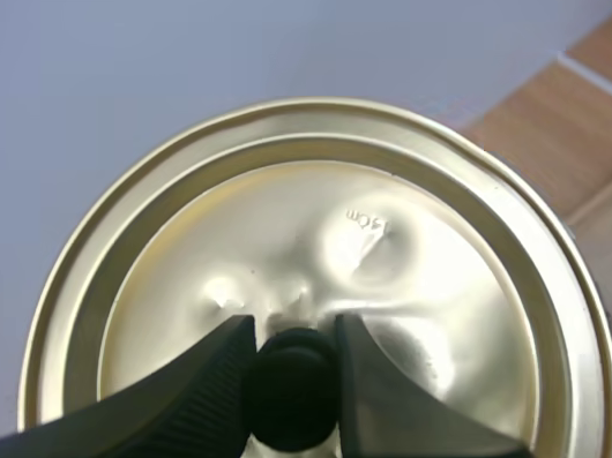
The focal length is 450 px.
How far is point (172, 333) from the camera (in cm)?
14.8
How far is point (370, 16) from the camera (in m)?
0.299
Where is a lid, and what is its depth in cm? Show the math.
Position in the image: (298, 212)
Edges: (64, 247), (604, 319)
Apparent size = √((604 - 64)² + (319 - 247)²) = 545 px
Actual size ≈ 17.0 cm
Depth = focal length × actual size / apparent size = 450 × 17.0 / 545 = 14.0 cm
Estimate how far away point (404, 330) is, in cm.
14.1
